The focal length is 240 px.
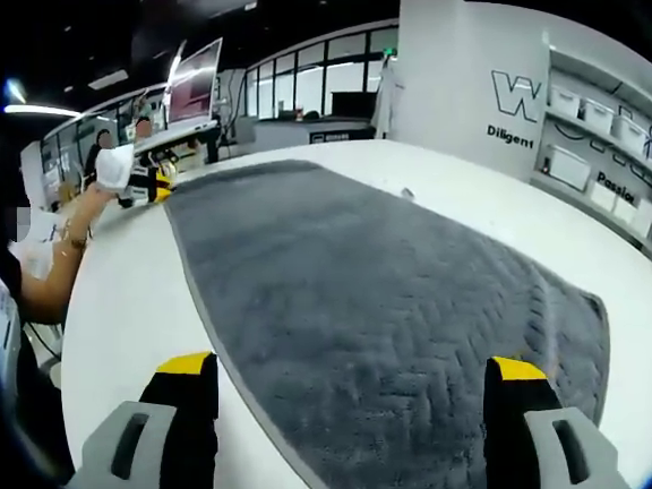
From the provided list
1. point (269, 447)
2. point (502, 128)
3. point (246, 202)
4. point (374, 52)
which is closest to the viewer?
point (269, 447)

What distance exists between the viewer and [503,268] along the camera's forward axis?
216 mm

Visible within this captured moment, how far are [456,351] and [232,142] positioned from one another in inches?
209.96

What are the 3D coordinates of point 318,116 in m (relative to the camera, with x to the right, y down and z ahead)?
(-0.108, -1.478, 2.480)

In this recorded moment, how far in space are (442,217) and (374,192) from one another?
0.413ft

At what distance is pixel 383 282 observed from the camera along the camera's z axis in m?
0.20

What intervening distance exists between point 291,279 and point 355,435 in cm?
14.0

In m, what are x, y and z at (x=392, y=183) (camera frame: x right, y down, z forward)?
(0.130, -0.122, 0.455)

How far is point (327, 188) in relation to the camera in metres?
0.41

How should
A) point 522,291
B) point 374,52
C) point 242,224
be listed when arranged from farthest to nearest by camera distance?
point 374,52
point 242,224
point 522,291

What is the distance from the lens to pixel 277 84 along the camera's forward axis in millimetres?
4741

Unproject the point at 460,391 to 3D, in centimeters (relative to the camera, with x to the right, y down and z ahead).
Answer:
(8.2, 9.2, 11.2)

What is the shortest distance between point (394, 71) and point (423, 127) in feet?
2.42

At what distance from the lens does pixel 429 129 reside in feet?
7.45

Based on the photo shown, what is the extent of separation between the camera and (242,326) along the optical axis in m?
0.16

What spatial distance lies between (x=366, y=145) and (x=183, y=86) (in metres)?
0.71

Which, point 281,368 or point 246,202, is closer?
point 281,368

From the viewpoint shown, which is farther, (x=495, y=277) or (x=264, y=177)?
(x=264, y=177)

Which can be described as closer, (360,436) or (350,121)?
(360,436)

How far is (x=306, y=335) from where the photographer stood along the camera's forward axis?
0.518ft

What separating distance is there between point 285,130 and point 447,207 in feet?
7.84

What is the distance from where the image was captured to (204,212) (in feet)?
1.10

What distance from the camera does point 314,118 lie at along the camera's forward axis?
2.40 metres
